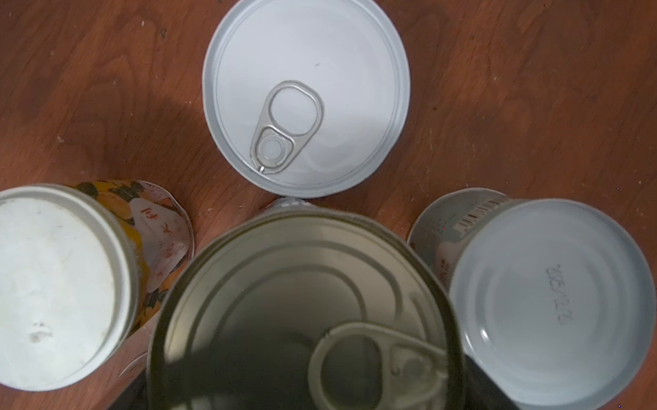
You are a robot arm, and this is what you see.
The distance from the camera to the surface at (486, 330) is 13.7 centimetres.
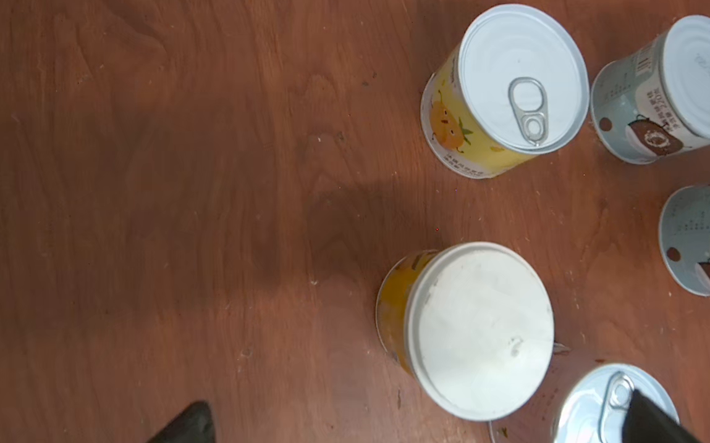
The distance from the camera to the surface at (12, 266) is 21.9 centimetres.
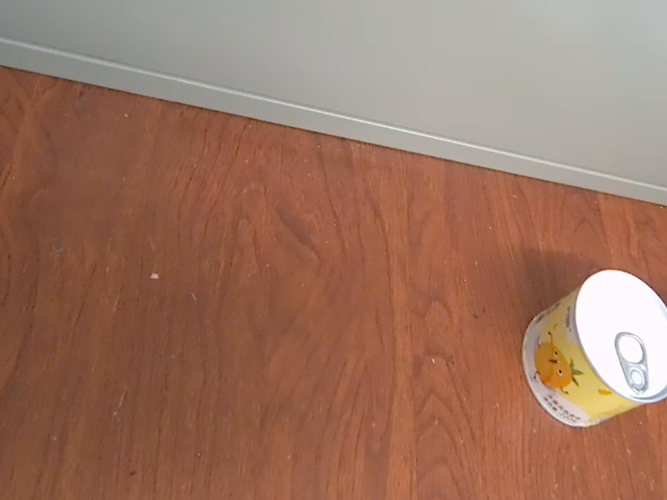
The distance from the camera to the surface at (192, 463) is 29.1 centimetres.
